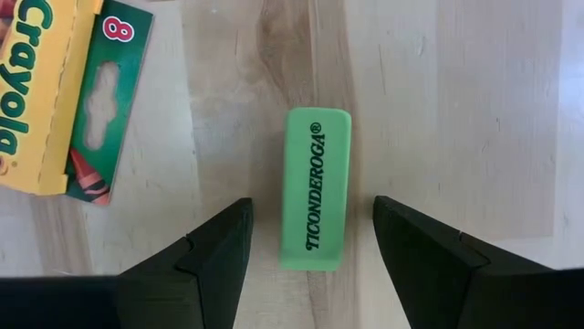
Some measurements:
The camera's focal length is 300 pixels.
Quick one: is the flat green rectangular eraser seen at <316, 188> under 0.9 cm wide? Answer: nope
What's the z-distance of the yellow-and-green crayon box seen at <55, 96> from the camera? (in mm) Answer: About 94 mm.
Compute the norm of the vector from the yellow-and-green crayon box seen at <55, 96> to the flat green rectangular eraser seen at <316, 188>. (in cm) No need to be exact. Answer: ~9 cm
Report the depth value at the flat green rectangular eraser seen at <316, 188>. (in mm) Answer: Estimated at 99 mm.
